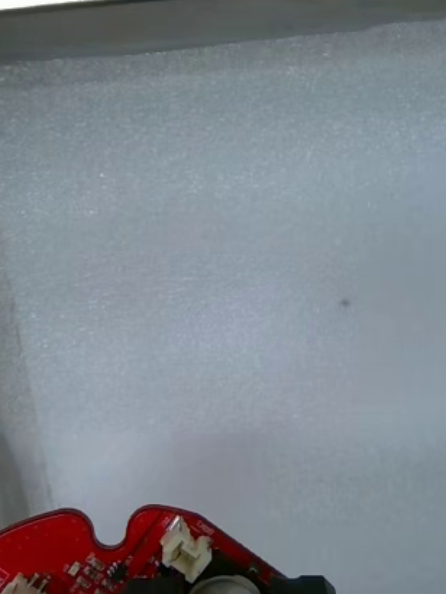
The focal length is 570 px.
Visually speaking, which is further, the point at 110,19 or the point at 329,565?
the point at 329,565

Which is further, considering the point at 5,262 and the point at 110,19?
the point at 5,262

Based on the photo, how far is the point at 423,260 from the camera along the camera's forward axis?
0.548 ft

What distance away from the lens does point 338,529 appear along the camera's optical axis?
183mm

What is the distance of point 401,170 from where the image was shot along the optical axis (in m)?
0.162

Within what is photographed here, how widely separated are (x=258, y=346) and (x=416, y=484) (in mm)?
70

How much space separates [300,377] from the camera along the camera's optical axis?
0.172m

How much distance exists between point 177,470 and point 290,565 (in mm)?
52

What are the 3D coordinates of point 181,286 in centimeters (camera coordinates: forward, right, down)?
(16.6, -1.2, -0.3)

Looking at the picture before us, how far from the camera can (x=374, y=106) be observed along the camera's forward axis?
159mm

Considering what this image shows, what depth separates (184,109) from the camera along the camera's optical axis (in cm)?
15.8

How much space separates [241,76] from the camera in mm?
157

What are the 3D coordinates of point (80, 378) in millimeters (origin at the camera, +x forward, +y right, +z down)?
(171, -43, 25)

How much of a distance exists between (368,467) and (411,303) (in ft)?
0.177

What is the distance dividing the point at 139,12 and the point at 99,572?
0.121 metres

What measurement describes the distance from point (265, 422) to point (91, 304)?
64 millimetres

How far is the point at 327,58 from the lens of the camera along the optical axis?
0.156 meters

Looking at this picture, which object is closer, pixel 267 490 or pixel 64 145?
pixel 64 145

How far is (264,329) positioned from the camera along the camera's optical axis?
169 mm

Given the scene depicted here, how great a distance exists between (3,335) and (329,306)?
0.096m

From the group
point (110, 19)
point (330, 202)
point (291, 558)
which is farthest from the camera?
point (291, 558)

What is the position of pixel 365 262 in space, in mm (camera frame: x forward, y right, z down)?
(167, 42, -10)

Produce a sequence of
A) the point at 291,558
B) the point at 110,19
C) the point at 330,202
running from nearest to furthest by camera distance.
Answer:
the point at 110,19
the point at 330,202
the point at 291,558
